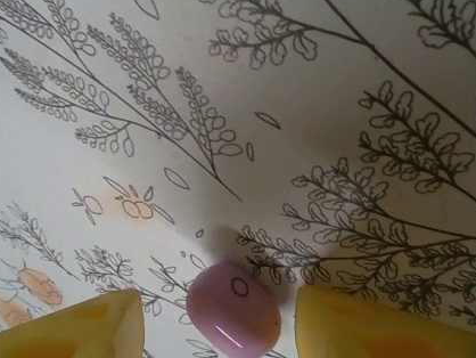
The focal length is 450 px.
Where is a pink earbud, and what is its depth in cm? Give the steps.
Location: (235, 312)
Edge pixels: (198, 275), (271, 349)
Span in pixels = sqrt((271 - 198)^2 + (349 - 275)^2) = 104 px
Physical span ≈ 2.2 cm
Depth = focal length * physical span / span in pixels = 450 * 2.2 / 104 = 9.5 cm
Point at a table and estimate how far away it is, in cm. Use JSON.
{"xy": [359, 38], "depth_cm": 6.3}
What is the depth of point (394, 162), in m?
0.070
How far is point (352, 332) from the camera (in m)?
0.070
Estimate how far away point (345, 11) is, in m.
0.062
